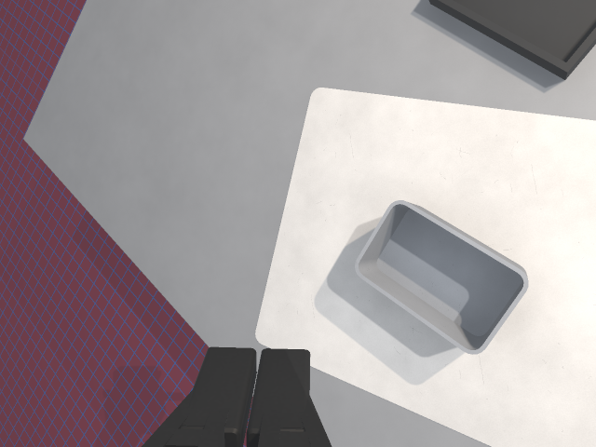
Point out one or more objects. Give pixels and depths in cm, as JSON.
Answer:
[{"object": "tray", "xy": [441, 276], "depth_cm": 34.0}]

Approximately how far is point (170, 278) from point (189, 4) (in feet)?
1.01

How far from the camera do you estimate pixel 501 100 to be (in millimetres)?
327

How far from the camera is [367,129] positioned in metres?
0.38

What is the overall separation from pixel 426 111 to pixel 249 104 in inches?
7.17

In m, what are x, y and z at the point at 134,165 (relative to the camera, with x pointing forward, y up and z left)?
(0.513, 0.069, 0.193)

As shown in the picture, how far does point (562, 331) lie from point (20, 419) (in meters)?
2.00

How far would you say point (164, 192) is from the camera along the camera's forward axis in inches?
19.27

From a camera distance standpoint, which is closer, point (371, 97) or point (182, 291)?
point (371, 97)

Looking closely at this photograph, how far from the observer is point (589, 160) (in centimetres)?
29.7

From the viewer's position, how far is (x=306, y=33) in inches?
16.15

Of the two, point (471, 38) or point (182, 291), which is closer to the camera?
point (471, 38)

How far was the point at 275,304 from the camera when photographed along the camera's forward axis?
1.364ft

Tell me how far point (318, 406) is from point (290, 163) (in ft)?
0.75

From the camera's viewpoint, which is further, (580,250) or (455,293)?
(455,293)

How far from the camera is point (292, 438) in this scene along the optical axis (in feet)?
0.23

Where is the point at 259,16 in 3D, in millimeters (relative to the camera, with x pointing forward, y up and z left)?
(437, 211, 39)

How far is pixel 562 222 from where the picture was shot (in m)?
0.30
